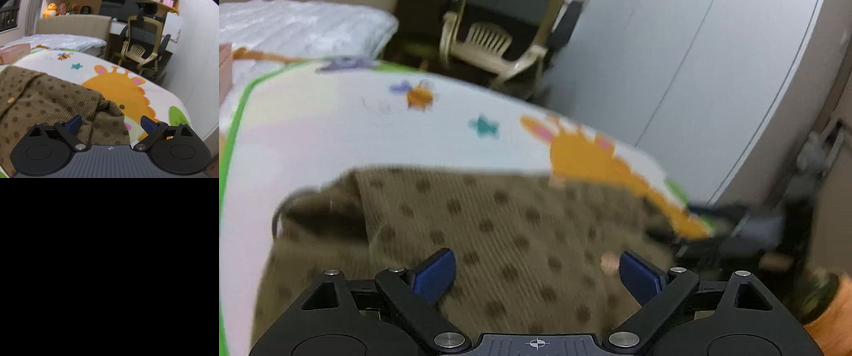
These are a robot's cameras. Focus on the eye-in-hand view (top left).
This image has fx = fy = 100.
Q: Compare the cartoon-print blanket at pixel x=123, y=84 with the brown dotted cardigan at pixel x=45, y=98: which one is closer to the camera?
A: That's the brown dotted cardigan.
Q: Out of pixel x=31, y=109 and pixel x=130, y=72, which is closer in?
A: Pixel x=31, y=109, it seems.
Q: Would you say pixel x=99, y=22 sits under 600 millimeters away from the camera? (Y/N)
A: N
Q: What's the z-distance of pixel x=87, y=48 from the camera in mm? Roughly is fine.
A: Close to 770 millimeters.
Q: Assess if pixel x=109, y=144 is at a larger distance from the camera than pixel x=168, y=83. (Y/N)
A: N
